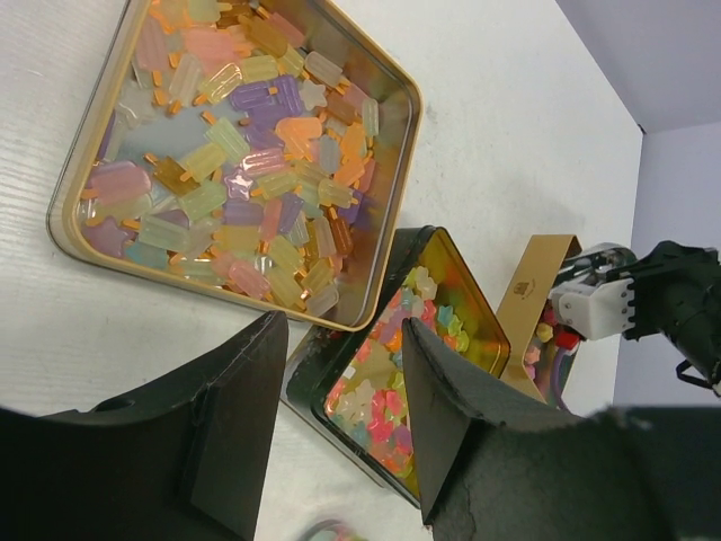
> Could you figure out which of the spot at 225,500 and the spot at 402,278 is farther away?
spot at 402,278
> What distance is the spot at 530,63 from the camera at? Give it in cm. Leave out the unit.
53.6
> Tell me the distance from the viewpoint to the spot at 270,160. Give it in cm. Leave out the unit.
28.6
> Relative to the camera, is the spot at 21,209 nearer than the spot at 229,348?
nope
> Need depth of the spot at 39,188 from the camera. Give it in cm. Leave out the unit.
21.2
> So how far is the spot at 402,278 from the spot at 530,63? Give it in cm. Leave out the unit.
38.7
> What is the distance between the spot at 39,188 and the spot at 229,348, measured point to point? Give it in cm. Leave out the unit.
17.2
